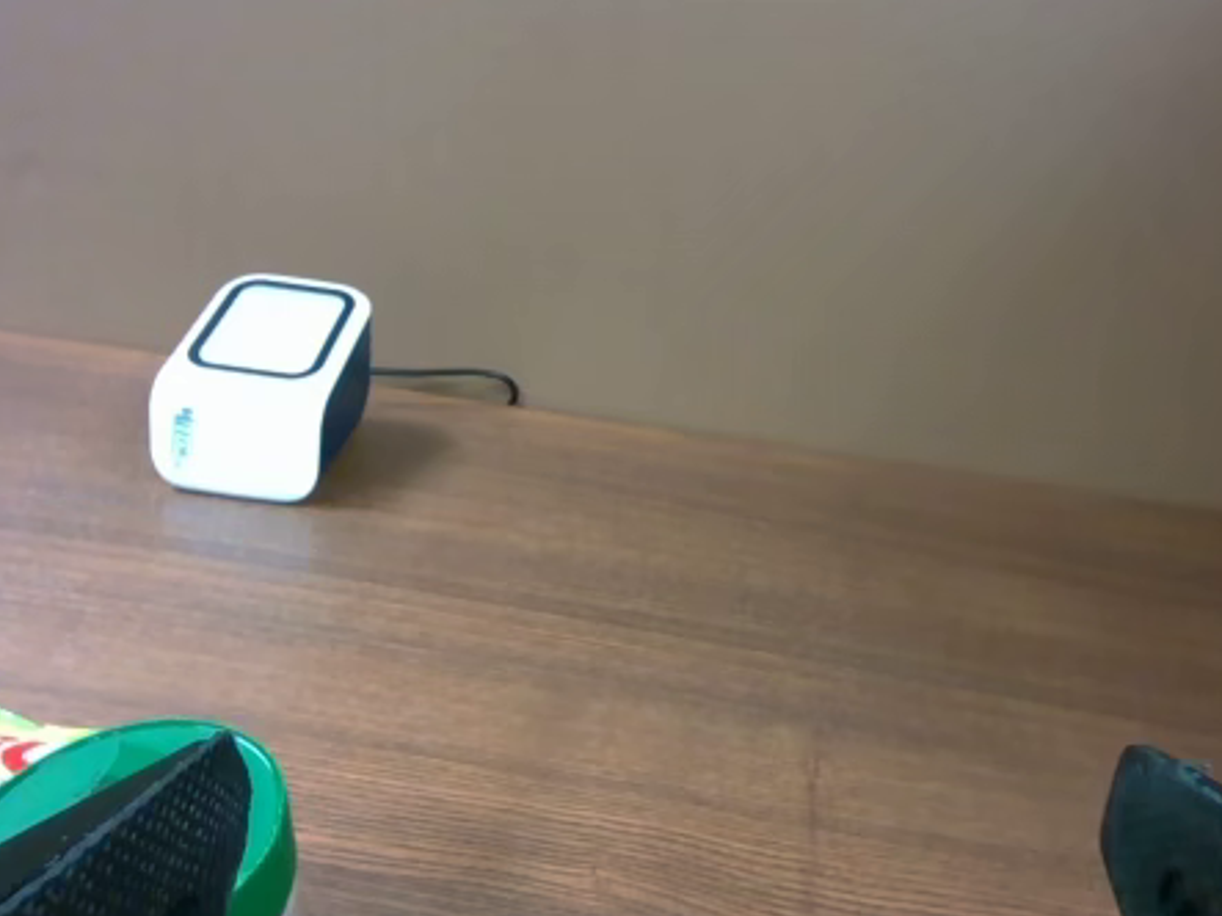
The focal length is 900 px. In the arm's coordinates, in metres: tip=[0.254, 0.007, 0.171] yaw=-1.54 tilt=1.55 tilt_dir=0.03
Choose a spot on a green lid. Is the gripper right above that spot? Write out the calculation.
Green lid: pixel (111, 754)
Where the gripper would land: below the picture
Error right in the picture ~ -0.120 m
Error up in the picture ~ 0.086 m
Picture right, in the arm's axes = (cos(yaw), sin(yaw)) = (cos(-1.54), sin(-1.54)) = (0.031, -1.000)
Picture up, in the arm's axes = (-sin(yaw), cos(yaw)) = (1.000, 0.031)
Move = error right * picture right + error up * picture up = -0.120 * (0.031, -1.000) + 0.086 * (1.000, 0.031) = (0.082, 0.123) m
Target = tip + move = (0.254, 0.007) + (0.082, 0.123) = (0.336, 0.130) m
Length of the move = sqrt(0.082**2 + 0.123**2) = 0.148 m
Lined up (within 0.02 m)? 0.148 >= 0.02, so no
